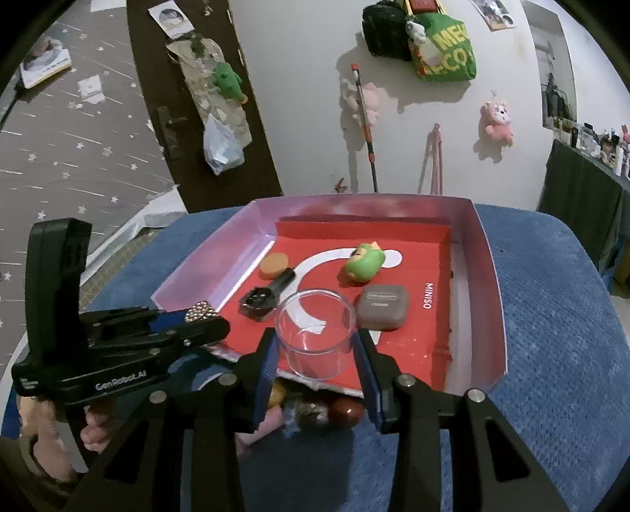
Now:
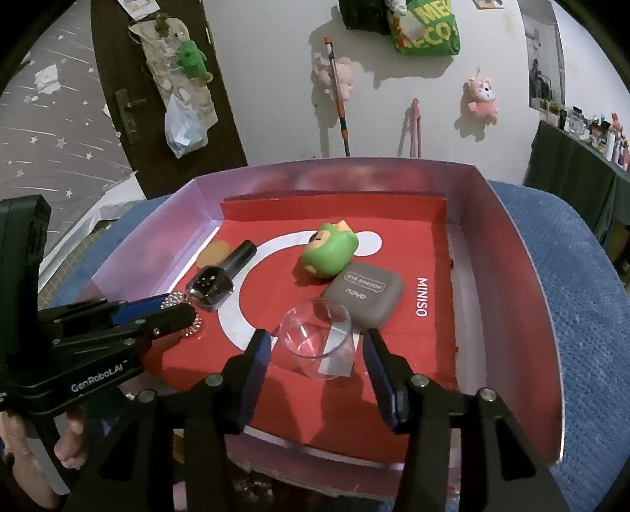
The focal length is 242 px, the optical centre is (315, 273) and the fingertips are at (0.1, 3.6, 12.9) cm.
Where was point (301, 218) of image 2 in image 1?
[341, 238]
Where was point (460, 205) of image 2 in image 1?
[461, 230]
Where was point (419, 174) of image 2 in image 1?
[431, 206]
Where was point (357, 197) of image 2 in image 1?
[384, 222]
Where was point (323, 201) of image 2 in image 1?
[359, 225]
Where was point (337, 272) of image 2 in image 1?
[370, 279]
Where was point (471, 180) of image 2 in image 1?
[467, 212]
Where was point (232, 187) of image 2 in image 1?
[284, 210]
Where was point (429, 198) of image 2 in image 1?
[438, 226]
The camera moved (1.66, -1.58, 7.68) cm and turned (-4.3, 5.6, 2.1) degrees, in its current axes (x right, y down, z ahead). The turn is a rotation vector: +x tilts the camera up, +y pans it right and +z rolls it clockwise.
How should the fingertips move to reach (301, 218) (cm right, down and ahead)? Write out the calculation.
Match in image 1: (341, 238)
Lens distortion: small
With the camera's turn undone = (341, 238) rotated by (4.3, -5.6, -2.1) degrees = (316, 219)
Shift in x = 316 - 301 = 15 px
Pixels from centre = 316 - 315 = 1 px
Depth = (focal length * move right - pixels from centre * move ahead) / shift = (242 * 1.66 - 1 * 7.68) / 15 = (401.72 - 7.68) / 15 = 394.04 / 15 = 26.3 cm
Right of the camera = (x - centre x) * depth / focal length = (301 - 315) * 26.3 / 242 = -1.5 cm
Down from the camera = (y - centre y) * depth / focal length = (218 - 273) * 26.3 / 242 = -6.0 cm
From the fingertips = (right, down, depth) - fingertips = (-1.5, -6.0, 26.3) - (0.1, 3.6, 12.9) = (-1.6, -9.6, 13.4) cm
Between the fingers? no
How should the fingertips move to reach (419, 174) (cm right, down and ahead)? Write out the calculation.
Match in image 1: (431, 206)
Lens distortion: too large to triangulate
Estimated depth ≈ 18.9 cm
Right of the camera ≈ 9.3 cm
Down from the camera ≈ -8.9 cm
From the fingertips = (right, down, depth) - fingertips = (9.3, -8.9, 18.9) - (0.1, 3.6, 12.9) = (9.2, -12.5, 6.0) cm
Between the fingers? no
